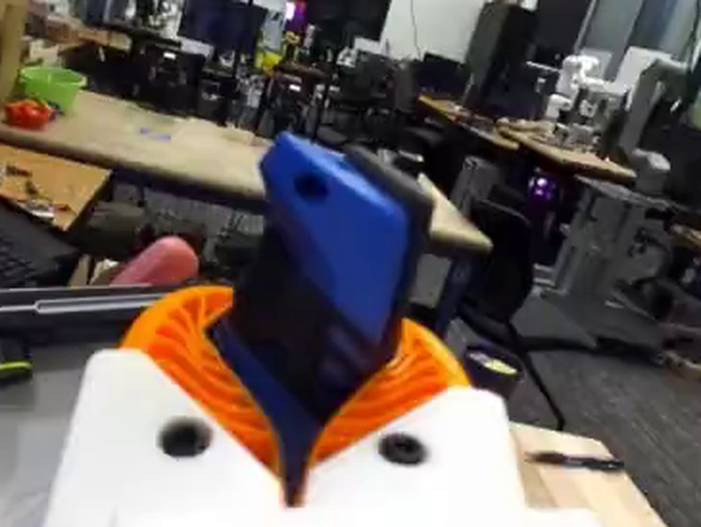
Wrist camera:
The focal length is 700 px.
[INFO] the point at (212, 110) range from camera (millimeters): 3594
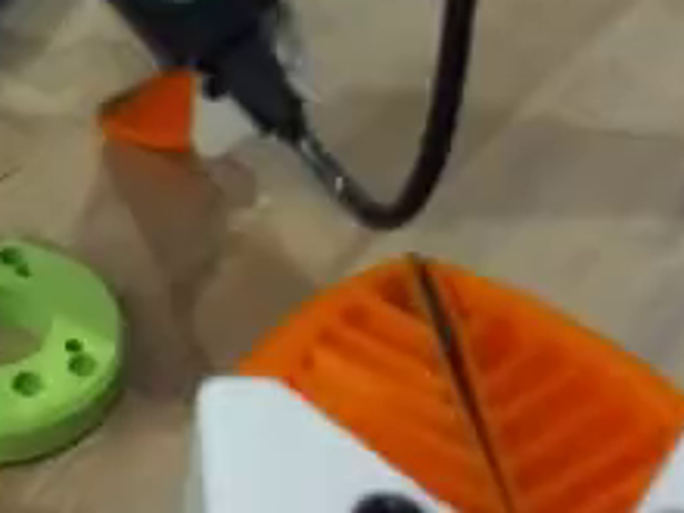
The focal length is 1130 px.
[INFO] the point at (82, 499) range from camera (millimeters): 344
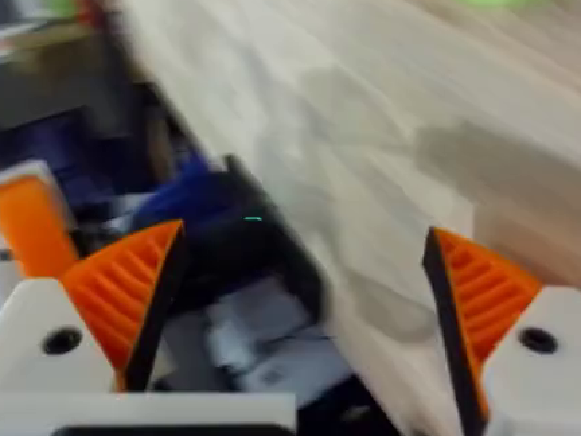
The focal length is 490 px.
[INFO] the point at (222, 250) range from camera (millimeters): 452
